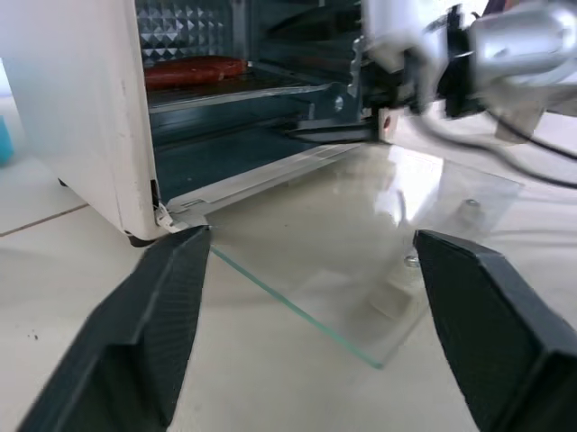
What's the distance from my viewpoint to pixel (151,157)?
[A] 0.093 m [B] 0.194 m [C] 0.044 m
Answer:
[B] 0.194 m
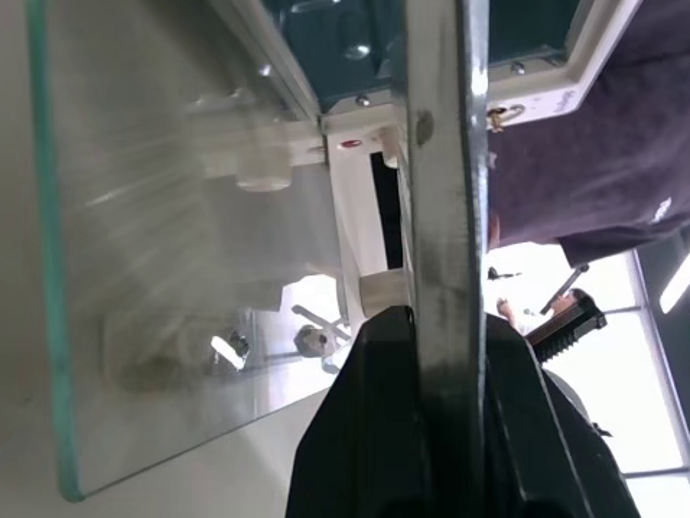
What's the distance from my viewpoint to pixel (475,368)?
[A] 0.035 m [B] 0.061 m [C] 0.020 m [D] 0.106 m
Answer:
[B] 0.061 m
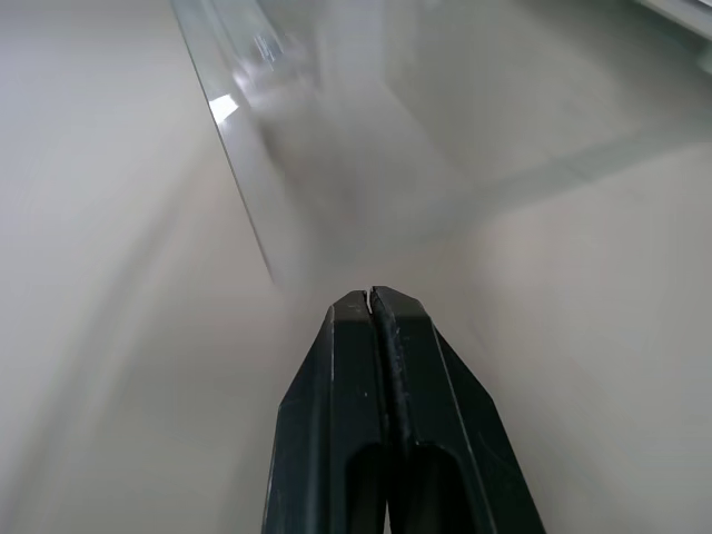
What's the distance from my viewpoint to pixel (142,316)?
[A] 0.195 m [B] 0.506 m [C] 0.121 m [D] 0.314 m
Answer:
[C] 0.121 m
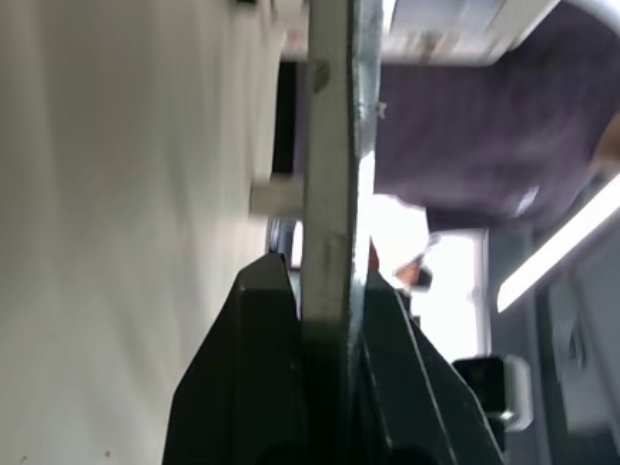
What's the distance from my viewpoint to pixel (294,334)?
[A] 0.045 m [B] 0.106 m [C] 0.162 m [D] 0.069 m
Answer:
[D] 0.069 m
